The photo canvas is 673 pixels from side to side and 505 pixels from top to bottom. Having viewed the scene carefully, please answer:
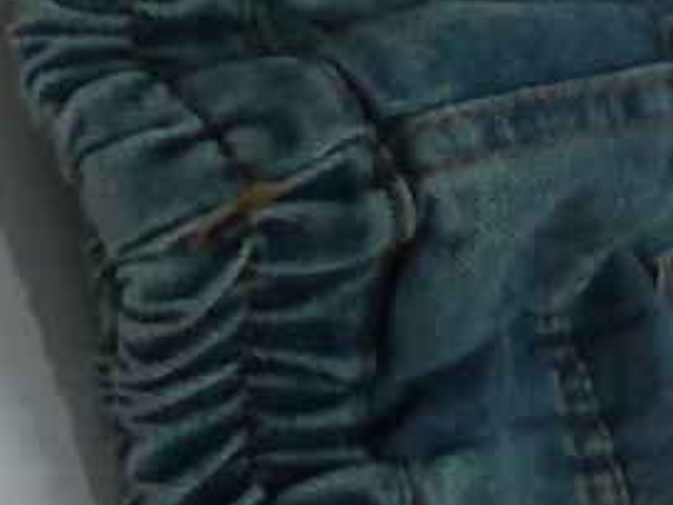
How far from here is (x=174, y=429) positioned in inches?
8.28

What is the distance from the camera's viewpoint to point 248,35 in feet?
0.789

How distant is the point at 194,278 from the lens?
21.0cm

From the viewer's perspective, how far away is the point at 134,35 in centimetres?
22.3

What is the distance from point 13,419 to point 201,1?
72mm

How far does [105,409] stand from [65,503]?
1.5 centimetres

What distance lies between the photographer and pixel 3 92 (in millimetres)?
219

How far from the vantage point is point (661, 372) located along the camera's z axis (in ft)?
0.913

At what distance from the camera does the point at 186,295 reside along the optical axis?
0.209 m

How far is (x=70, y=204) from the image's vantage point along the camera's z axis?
0.223 metres

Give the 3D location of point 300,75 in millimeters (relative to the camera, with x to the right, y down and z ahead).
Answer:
(-5, -27, 227)

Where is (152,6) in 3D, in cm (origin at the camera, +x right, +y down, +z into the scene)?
(-2.7, -3.7, 22.5)

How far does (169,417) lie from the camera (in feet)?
0.689

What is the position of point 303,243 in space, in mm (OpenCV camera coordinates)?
(-5, -1, 220)
